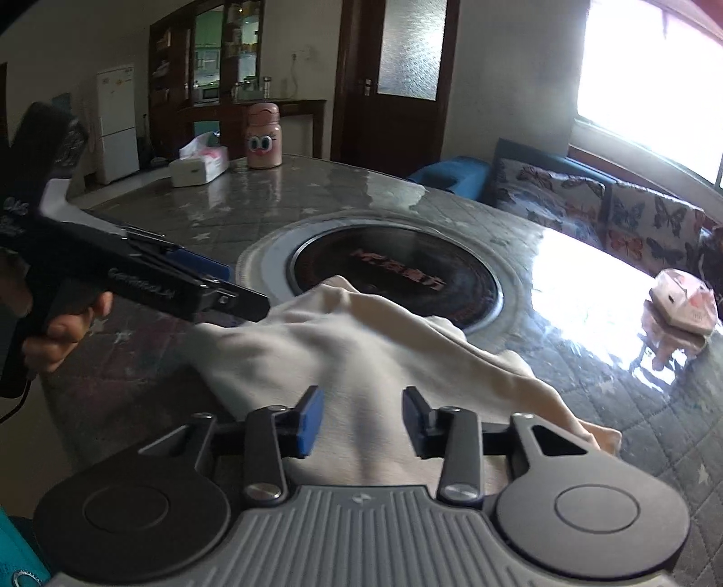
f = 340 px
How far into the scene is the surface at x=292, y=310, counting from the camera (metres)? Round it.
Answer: 0.26 metres
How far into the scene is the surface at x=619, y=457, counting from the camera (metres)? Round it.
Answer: 0.18 metres
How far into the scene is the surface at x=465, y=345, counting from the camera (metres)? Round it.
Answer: 0.23 metres
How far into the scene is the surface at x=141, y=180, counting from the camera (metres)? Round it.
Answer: 2.91 metres
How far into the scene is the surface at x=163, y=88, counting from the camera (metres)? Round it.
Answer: 2.99 metres
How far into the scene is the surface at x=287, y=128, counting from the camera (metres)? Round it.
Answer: 2.18 metres
